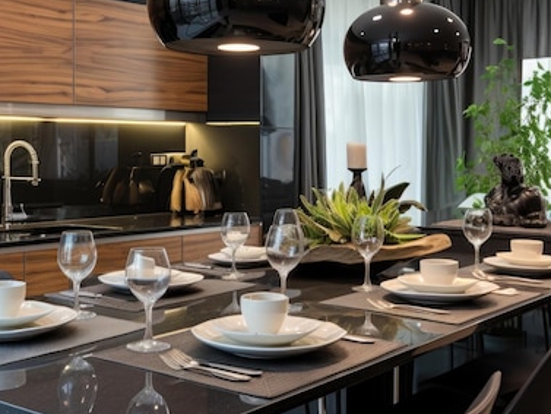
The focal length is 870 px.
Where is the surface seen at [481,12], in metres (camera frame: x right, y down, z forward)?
(1.68, -1.59, 7.26)

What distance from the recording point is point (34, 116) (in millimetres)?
3993

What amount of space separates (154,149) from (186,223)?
2.30 ft

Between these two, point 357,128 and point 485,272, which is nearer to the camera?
point 485,272

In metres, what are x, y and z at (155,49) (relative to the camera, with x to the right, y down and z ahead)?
(-0.62, -0.82, 4.50)

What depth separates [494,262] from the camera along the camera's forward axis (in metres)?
2.65

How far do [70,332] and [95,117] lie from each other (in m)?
2.70

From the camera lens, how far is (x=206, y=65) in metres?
4.93

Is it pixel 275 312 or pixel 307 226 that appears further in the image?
pixel 307 226

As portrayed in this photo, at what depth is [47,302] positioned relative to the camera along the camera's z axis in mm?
2056

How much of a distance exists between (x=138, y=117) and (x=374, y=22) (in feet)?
7.10

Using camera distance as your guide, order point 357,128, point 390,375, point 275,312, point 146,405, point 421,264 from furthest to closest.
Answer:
point 357,128, point 390,375, point 421,264, point 275,312, point 146,405

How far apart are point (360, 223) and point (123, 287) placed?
0.62 m

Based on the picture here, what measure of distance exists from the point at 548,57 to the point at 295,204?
3088 millimetres

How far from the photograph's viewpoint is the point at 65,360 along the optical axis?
1.52m

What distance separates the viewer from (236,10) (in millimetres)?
1661

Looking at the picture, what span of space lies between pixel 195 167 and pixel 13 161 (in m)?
1.13

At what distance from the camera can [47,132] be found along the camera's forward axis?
4.32m

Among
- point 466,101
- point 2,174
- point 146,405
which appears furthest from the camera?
point 466,101

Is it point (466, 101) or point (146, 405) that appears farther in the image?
point (466, 101)

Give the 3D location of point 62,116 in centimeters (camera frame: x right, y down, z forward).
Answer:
(-104, -44, 418)

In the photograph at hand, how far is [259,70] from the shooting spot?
187 inches

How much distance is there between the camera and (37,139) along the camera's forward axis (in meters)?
4.27
